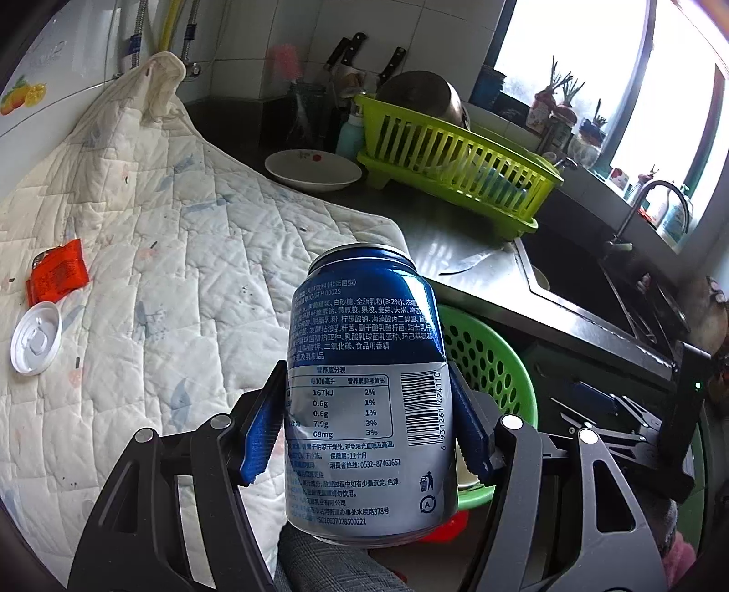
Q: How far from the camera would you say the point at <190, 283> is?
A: ~26 cm
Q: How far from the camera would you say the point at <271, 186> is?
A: ~42 cm
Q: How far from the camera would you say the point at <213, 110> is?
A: ~52 cm
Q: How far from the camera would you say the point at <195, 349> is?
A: ~21 cm
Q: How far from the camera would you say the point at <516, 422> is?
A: ~7 cm
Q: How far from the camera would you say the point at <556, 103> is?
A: ~55 cm
